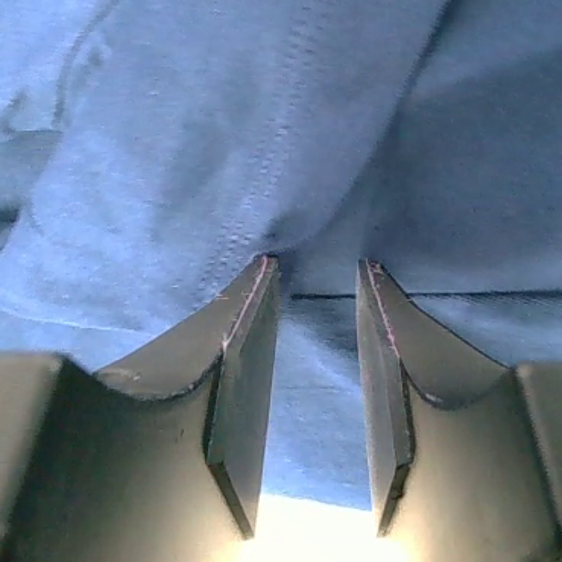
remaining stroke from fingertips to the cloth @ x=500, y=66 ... 1.9 cm.
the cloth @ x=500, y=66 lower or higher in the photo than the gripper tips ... Higher.
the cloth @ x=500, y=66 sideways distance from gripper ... Right: 3.9 cm.
